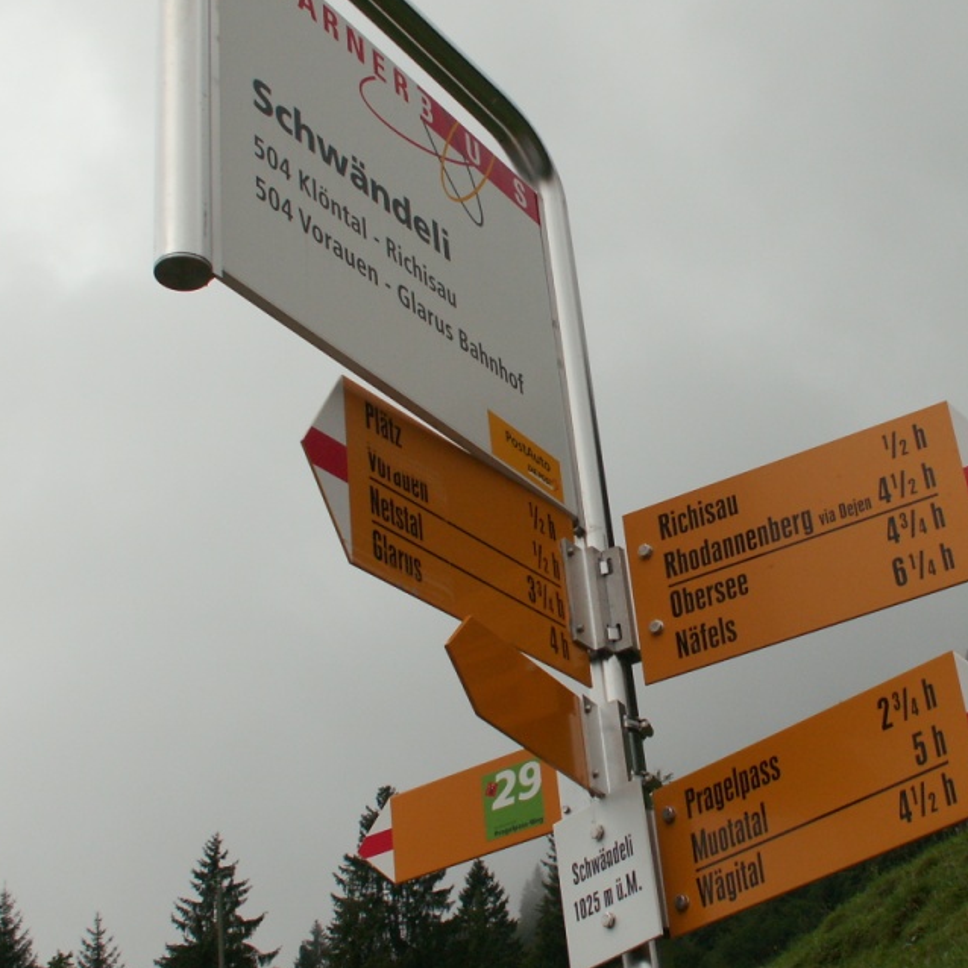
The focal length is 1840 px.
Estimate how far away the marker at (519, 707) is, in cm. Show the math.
Edge pixels: (445, 647), (612, 763)
Actual size across the line of sight: about 23.8 cm
Size in pixels = sqrt((612 - 445)^2 + (763 - 647)^2) = 203 px
Depth = focal length * actual size / size in pixels = 1840 * 23.8 / 203 = 215.7 cm
